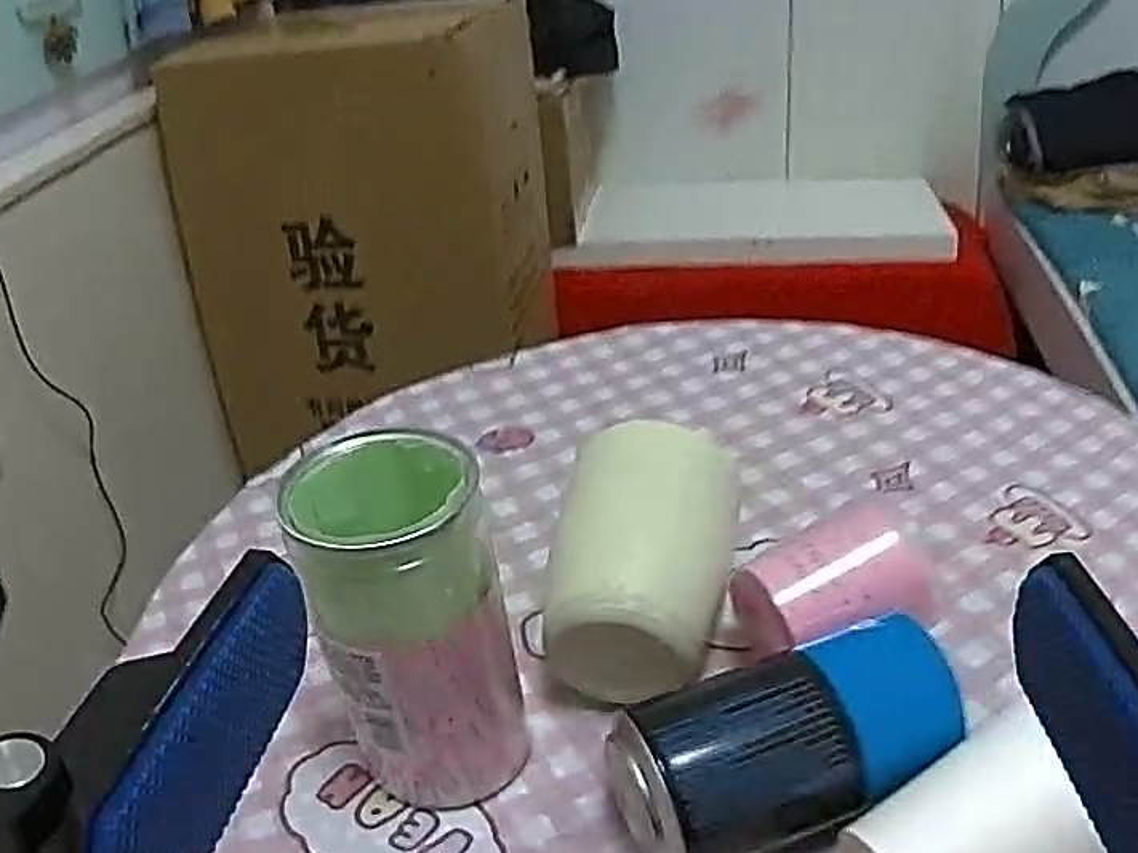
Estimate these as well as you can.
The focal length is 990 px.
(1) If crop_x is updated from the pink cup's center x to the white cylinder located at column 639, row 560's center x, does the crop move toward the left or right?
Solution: left
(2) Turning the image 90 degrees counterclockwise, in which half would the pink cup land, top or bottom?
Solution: top
